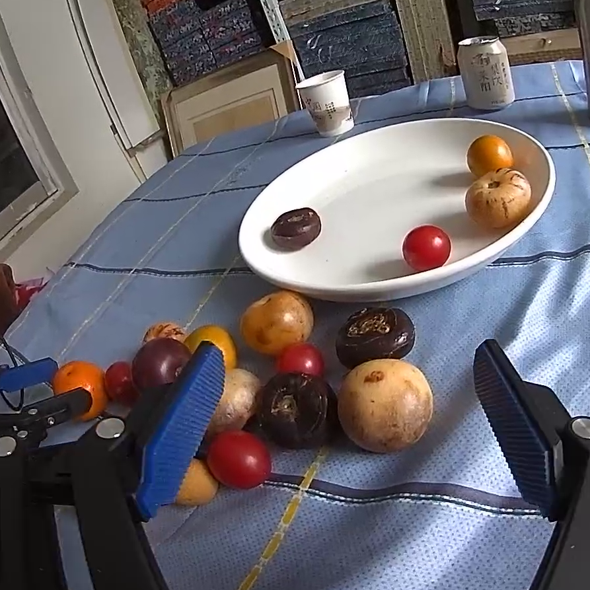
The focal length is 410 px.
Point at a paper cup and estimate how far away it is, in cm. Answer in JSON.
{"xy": [324, 111], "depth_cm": 55.4}
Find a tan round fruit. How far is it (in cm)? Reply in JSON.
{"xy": [384, 404], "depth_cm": 16.6}
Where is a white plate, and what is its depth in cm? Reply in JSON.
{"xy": [387, 285], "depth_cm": 21.9}
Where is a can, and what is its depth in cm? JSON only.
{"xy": [486, 73], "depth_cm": 45.3}
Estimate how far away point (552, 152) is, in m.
0.354
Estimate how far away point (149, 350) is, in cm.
20.2
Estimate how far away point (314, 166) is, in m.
0.414
